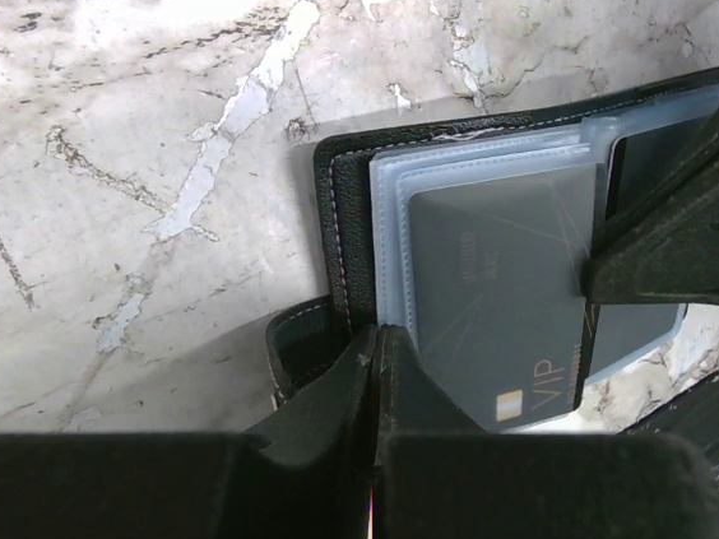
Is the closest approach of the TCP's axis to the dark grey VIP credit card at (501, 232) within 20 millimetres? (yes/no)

No

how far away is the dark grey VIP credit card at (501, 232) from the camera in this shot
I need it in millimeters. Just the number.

143

